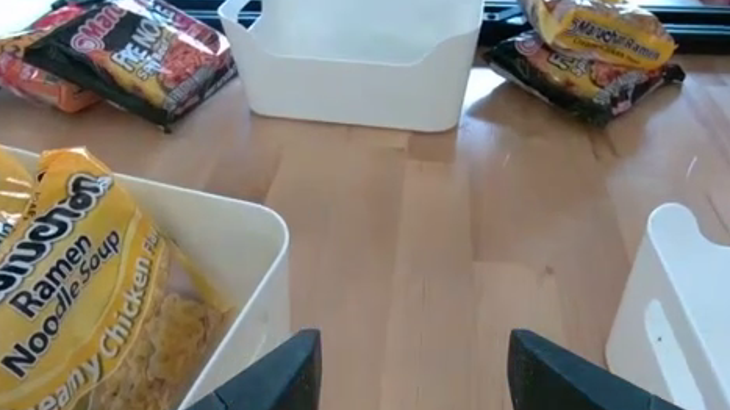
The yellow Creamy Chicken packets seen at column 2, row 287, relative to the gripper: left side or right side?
My answer: left.
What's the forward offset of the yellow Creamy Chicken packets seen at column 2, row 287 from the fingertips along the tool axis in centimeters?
5.3 centimetres from the fingertips.
